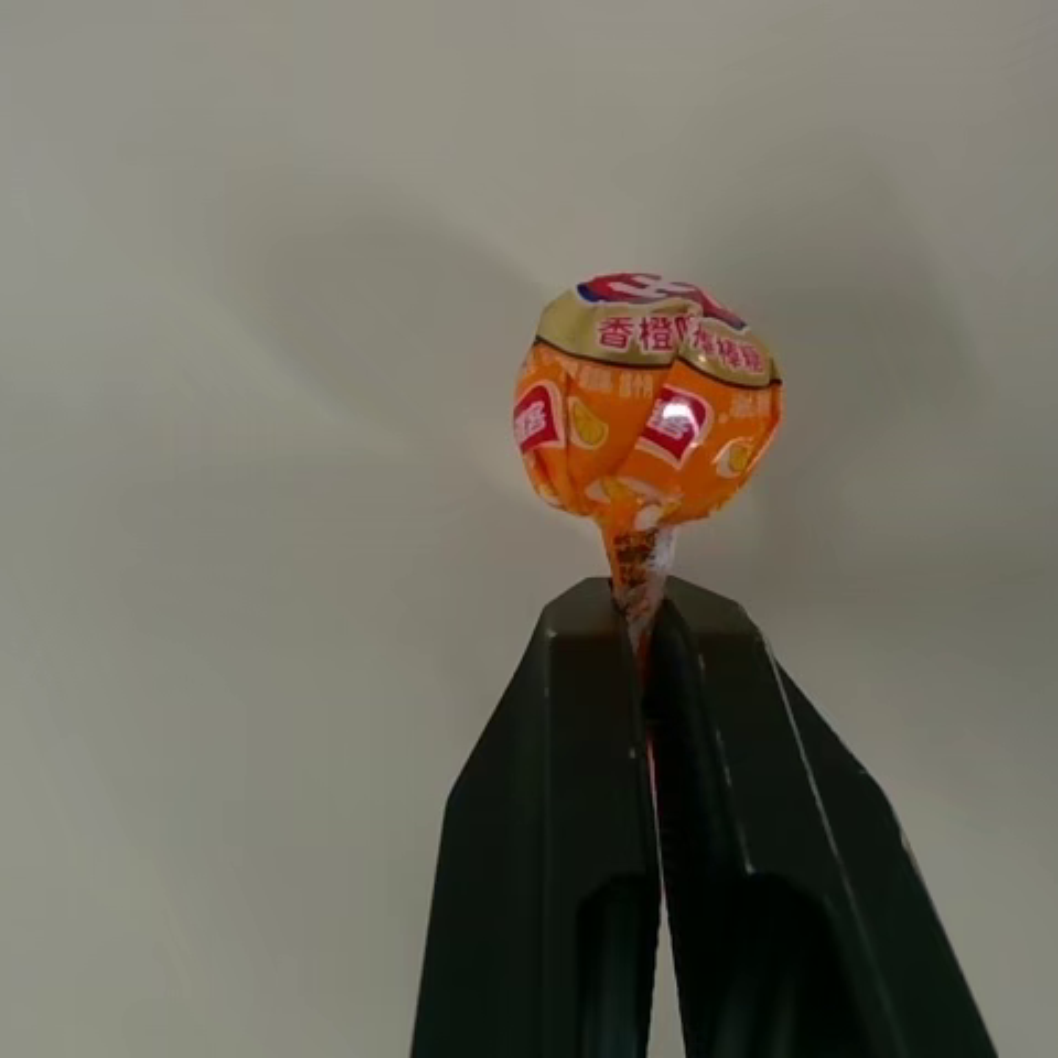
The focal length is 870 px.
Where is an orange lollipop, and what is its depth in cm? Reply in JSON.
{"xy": [644, 428], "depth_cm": 8.3}
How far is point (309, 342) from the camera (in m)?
0.12
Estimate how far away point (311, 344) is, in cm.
11.7
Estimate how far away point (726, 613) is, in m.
0.09
